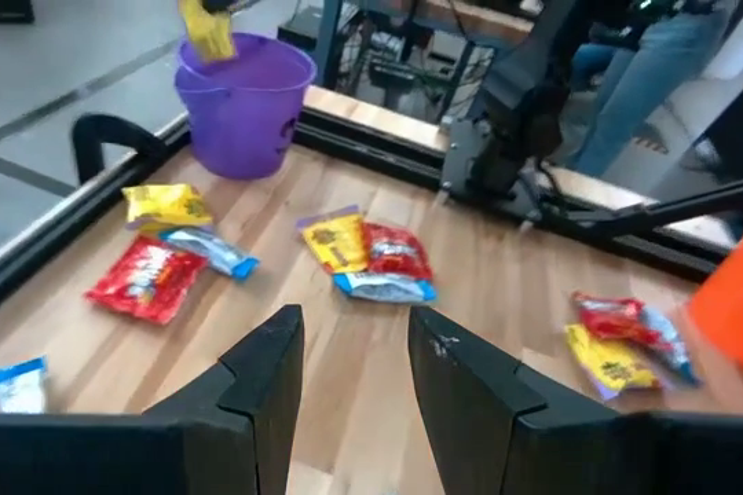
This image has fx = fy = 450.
**Question:** Which way should the red wrapper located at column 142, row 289 slide to get closer to the centre of the photo, left or right?
[A] right [B] left
**Answer:** A

**Question:** If the robot grabbed the red wrapper when it meant to grab the yellow candy packet located at column 332, row 231, did it err to the left or right?
[A] right [B] left
**Answer:** B

**Question:** If this photo were cropped to just its left half, would most of the yellow sour-candy packet located at column 209, row 26 survive the crop?
[A] yes [B] no
**Answer:** A

**Question:** If the yellow sour-candy packet located at column 209, row 26 were reflected across the gripper in the camera view, which side of the gripper would it end up on, left or right?
[A] right [B] left
**Answer:** A

